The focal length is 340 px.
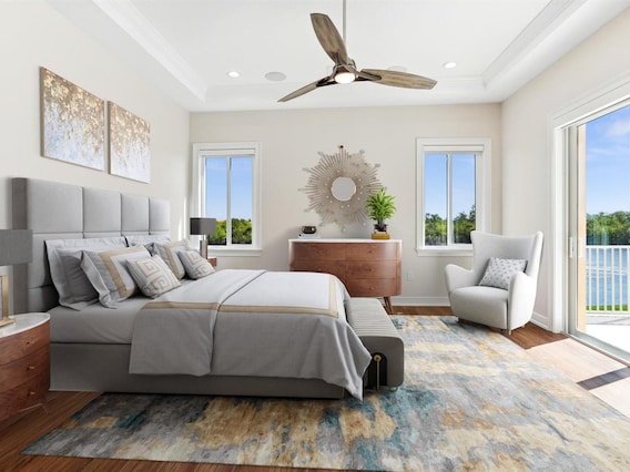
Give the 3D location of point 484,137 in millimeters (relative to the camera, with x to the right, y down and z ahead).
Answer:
(2287, -1327, 4651)

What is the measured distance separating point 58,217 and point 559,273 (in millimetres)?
4505

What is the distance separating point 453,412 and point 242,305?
137 centimetres

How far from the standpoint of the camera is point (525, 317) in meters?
3.45

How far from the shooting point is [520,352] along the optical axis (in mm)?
2921

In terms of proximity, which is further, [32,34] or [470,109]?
[470,109]

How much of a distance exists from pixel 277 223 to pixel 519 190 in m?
3.13

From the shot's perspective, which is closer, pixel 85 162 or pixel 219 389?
pixel 219 389

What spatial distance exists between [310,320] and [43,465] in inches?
54.0

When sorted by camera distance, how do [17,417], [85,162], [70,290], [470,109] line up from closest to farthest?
[17,417] < [70,290] < [85,162] < [470,109]

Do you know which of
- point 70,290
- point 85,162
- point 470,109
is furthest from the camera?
point 470,109

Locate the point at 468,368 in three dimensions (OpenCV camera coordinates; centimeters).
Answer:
(115, 99, 258)

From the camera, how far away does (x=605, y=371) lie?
2.56 meters

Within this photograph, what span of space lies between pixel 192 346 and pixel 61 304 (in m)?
1.02

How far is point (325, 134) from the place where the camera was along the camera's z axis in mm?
4797

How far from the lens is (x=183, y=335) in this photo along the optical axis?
2004 millimetres

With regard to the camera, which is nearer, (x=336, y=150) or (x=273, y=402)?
(x=273, y=402)

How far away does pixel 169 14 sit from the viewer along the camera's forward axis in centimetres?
289

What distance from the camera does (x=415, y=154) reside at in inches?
186

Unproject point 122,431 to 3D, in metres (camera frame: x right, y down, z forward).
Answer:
(-1.00, 1.02, 1.79)

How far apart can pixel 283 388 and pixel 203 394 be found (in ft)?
1.74

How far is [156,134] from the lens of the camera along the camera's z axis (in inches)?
159

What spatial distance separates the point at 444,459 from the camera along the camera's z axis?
158cm
